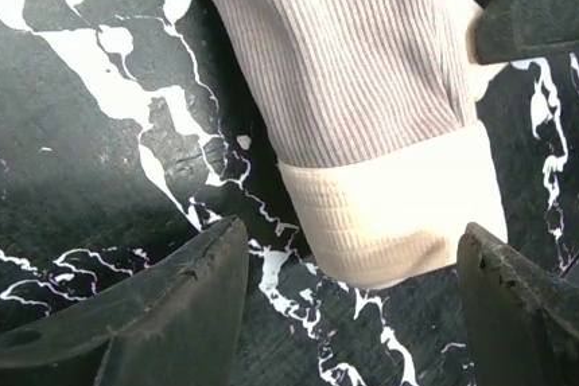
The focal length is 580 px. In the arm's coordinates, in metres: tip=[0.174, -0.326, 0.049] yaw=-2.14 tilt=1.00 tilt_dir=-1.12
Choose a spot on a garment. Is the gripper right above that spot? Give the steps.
Garment: at (348, 14)
Where the gripper would land: (336, 230)
Offset right in the picture ≈ -0.004 m
Offset up in the picture ≈ 0.054 m
Picture right, in the arm's axes = (cos(yaw), sin(yaw)) = (cos(-2.14), sin(-2.14)) = (-0.539, -0.842)
Picture up, in the arm's axes = (-sin(yaw), cos(yaw)) = (0.842, -0.539)
Move = offset right · picture right + offset up · picture up = -0.004 · (-0.539, -0.842) + 0.054 · (0.842, -0.539) = (0.048, -0.026) m
Goal = tip + move = (0.174, -0.326) + (0.048, -0.026) = (0.222, -0.352) m
Distance to move = √(0.048² + (-0.026)²) = 0.055 m
Lined up (within 0.02 m)? 0.055 ≥ 0.02, so no
